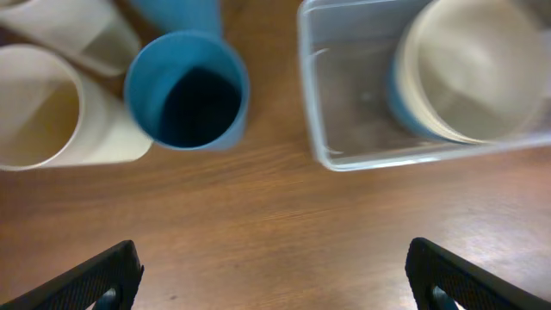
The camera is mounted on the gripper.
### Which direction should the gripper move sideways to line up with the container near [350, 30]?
right

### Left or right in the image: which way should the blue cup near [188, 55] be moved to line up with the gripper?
right

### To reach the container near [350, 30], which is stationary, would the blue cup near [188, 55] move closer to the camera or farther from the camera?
farther

